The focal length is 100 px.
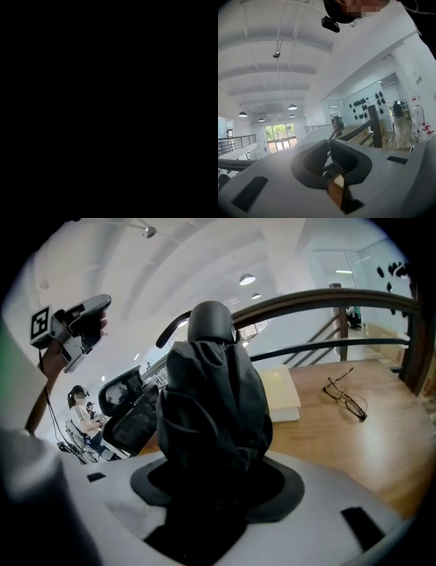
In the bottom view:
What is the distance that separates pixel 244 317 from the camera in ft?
1.296

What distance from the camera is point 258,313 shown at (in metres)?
0.360

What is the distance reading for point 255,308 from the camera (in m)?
0.337

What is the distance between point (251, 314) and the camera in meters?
0.371
